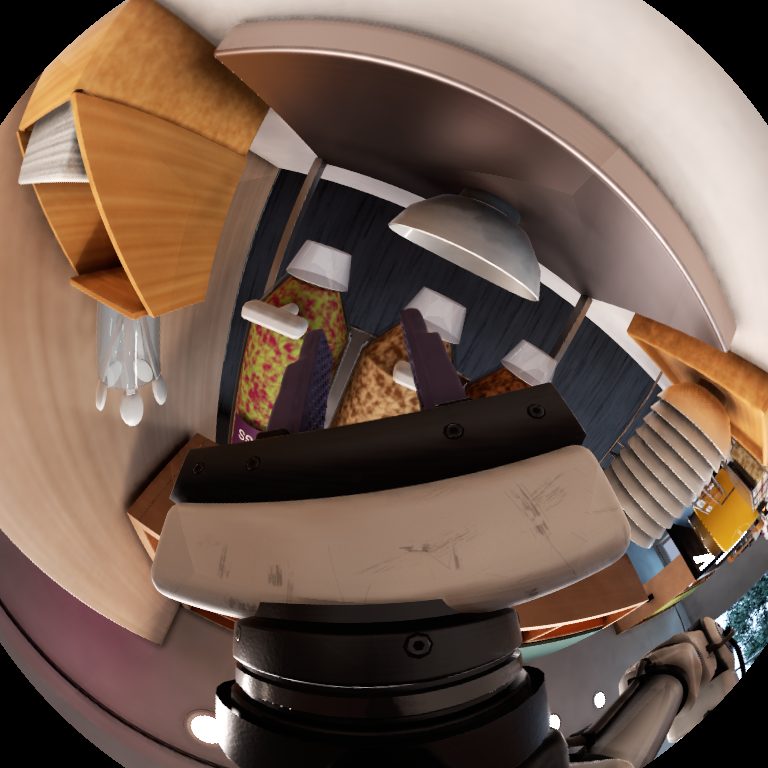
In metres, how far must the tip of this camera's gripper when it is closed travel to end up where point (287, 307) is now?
0.10

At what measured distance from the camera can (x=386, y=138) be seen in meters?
0.16

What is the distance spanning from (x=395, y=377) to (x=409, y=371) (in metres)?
0.01

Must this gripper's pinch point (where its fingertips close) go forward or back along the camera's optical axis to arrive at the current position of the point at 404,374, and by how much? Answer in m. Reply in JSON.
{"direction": "forward", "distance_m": 0.047}

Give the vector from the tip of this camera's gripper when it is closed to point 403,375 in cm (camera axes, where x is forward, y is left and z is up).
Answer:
(4.7, -2.4, -2.1)

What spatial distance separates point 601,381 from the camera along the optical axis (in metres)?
1.88

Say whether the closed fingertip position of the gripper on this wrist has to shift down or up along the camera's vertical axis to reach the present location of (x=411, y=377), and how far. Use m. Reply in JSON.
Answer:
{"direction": "down", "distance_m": 0.022}

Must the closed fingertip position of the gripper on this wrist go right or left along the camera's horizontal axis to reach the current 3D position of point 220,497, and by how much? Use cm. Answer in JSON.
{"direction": "left", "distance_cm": 3.0}

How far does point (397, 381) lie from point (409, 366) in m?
0.01

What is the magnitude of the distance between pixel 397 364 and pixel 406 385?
1.8cm

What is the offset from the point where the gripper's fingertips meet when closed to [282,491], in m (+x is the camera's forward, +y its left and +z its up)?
(-0.093, 0.012, -0.051)

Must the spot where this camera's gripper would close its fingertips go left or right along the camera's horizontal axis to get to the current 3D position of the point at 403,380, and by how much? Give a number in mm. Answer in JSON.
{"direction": "right", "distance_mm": 24}

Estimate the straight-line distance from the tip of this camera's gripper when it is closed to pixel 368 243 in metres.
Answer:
1.70

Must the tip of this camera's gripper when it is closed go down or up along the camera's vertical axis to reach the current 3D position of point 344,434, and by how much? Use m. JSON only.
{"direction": "down", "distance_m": 0.039}

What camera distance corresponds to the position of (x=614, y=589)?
0.67 meters

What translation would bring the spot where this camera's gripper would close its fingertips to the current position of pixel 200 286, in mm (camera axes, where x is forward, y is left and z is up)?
(85, 181, 75)

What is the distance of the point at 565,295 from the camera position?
0.54 meters

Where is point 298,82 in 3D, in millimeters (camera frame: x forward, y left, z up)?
(91, 52, 182)

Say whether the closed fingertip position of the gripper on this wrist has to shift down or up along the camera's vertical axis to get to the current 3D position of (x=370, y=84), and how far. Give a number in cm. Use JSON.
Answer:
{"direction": "up", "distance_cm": 13.1}

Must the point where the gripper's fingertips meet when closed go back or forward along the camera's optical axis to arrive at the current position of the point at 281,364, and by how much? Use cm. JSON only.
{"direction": "forward", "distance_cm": 9.8}
